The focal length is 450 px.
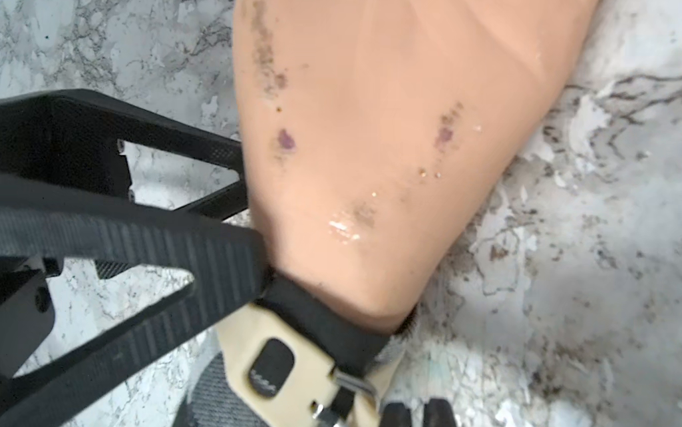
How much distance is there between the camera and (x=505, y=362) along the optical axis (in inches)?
4.66

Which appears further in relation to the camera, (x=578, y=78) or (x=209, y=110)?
(x=209, y=110)

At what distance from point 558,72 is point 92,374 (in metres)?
0.111

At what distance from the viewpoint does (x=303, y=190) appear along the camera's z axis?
3.99 inches

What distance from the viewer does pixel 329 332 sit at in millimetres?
102

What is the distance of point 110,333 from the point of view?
98mm

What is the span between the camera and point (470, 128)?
9.3cm

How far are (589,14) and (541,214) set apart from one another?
46 mm

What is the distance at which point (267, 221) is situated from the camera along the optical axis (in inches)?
4.19

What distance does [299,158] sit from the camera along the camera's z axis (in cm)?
10.1

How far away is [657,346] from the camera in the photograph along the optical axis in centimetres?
9.2

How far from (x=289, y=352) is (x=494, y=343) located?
0.056 meters

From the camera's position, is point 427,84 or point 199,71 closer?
point 427,84

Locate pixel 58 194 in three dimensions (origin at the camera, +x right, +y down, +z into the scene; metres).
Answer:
(-0.049, -0.004, 0.087)

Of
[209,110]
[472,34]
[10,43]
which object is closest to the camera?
[472,34]

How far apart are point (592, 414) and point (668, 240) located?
0.140ft

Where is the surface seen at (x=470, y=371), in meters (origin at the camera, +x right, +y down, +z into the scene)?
(0.037, 0.041, 0.126)

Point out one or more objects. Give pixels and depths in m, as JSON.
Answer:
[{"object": "watch", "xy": [276, 373], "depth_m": 0.103}, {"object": "buckle", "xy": [349, 400], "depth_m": 0.101}]
